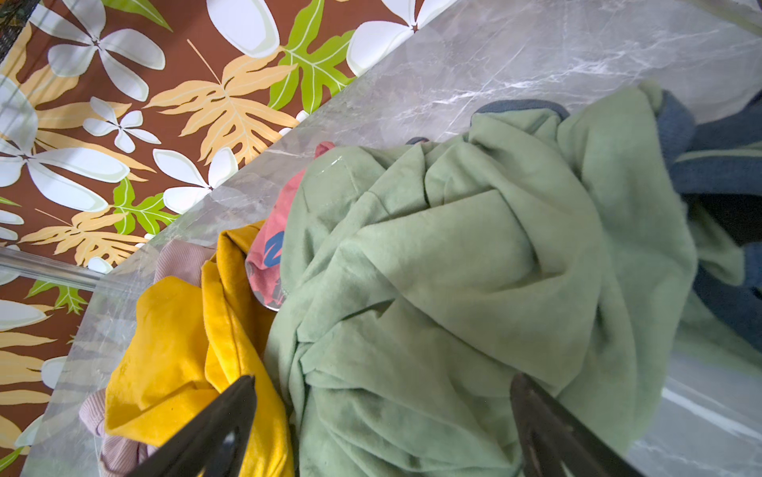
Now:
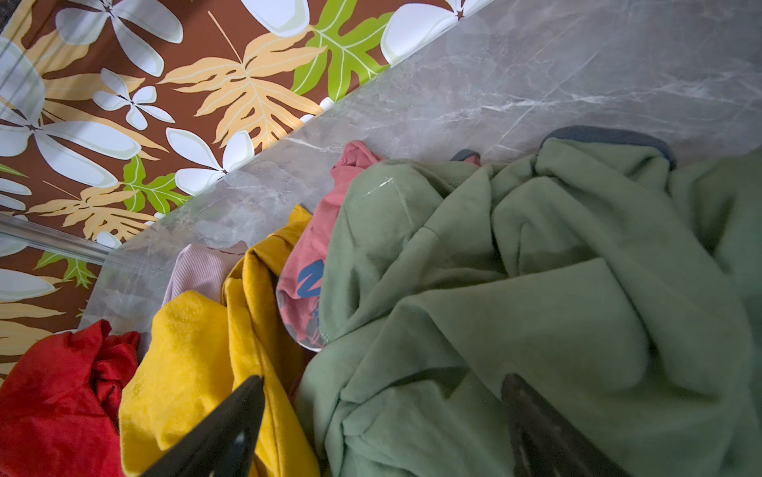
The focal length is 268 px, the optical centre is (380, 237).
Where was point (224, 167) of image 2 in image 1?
[210, 184]
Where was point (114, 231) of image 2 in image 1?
[106, 256]
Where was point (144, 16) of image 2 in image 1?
[129, 47]
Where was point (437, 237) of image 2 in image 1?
[376, 197]
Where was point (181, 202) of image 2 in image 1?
[170, 221]
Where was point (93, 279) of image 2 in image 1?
[84, 305]
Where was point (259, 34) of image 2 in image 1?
[234, 57]
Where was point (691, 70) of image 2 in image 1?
[594, 52]
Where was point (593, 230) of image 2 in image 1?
[493, 172]
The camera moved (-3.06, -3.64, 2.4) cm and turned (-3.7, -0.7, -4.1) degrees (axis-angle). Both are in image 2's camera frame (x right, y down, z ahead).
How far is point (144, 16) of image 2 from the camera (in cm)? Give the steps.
Same point in image 1: (129, 47)
Lens distortion: small, but non-square pixels can throw off triangulation
Depth by eye ≈ 34.2 cm
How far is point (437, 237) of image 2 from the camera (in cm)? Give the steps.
Same point in image 1: (376, 197)
Lens distortion: small
Corrected for the turn = (376, 197) rotated by (3.7, 0.7, 4.1) degrees = (383, 179)
Parallax in y = 179 - 237 = -58 px
Pixels from centre = 179 - 237 = -58 px
Depth = (focal length * move down - pixels from centre * move ahead) / parallax = (268 * (-3.64) - (-58) * 2.4) / (-58) = (-975.52 - (-139.2)) / (-58) = -836.32 / (-58) = 14.4 cm
